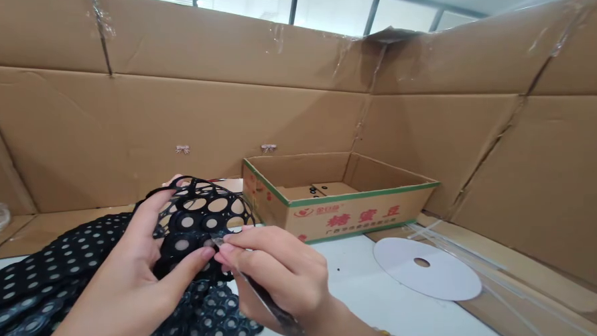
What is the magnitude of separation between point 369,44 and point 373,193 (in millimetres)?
528

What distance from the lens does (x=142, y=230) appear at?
130 millimetres

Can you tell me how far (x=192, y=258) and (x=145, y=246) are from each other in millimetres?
39

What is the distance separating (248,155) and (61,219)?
0.53 meters

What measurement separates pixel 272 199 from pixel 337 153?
40.6 centimetres

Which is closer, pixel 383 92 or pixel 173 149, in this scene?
pixel 173 149

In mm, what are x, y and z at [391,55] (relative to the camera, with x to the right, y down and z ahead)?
(246, -408, 644)

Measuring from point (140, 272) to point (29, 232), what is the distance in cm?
57.1

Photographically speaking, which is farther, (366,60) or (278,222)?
(366,60)

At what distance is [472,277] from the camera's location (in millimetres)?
503

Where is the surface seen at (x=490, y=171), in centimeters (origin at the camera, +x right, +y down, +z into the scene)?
(38.2, 0.9, 53.7)

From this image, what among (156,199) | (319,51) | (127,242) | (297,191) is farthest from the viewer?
(297,191)

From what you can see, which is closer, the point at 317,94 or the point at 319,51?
the point at 319,51

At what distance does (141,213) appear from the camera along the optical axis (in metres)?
0.14

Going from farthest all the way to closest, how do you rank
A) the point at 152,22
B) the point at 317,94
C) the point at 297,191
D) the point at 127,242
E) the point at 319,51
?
the point at 297,191
the point at 317,94
the point at 319,51
the point at 152,22
the point at 127,242

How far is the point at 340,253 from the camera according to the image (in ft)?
1.67

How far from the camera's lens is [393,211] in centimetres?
58.0

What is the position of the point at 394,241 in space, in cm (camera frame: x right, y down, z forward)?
(22.0, 23.1, 58.2)

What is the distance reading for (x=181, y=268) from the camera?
0.14 metres

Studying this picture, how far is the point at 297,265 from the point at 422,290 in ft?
1.40

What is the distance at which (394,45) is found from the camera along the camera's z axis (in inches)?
25.29

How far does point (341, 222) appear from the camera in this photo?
0.51m

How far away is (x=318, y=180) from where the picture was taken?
805 millimetres
